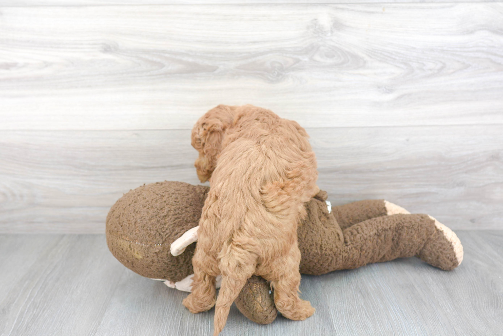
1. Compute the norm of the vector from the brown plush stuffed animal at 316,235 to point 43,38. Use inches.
23.1 in.
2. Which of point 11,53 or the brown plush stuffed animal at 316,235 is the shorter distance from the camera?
The brown plush stuffed animal at 316,235.
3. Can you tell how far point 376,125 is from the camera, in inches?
33.7 in.
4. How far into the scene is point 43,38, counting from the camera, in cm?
82.3 cm.
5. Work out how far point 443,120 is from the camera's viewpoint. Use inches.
33.8 in.
